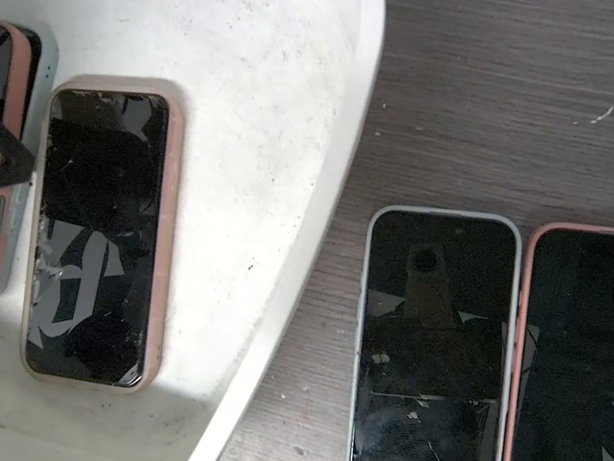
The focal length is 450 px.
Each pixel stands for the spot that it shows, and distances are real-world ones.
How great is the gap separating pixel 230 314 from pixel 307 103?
0.367 ft

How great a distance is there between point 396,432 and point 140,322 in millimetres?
143

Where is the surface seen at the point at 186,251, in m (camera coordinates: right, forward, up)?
(-0.064, 0.255, -0.011)

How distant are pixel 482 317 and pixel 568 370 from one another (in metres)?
0.045

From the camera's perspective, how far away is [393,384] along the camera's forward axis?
0.212 meters

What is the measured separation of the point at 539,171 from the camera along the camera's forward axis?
0.204 meters

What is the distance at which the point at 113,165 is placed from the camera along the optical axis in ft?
0.848

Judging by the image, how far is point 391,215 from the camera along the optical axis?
0.216 meters

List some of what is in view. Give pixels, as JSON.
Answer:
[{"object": "storage box", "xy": [350, 50]}]

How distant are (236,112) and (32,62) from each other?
0.116 meters

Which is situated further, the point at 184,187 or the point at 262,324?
the point at 184,187

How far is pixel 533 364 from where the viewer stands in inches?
7.67

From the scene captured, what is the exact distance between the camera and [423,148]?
0.725 ft

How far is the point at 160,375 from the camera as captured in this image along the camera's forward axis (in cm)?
25.4

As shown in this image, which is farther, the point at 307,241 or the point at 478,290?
the point at 478,290

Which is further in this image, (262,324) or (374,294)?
(374,294)

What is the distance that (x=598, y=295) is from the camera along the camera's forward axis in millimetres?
188

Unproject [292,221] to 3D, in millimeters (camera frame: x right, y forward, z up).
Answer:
(-6, 239, 4)
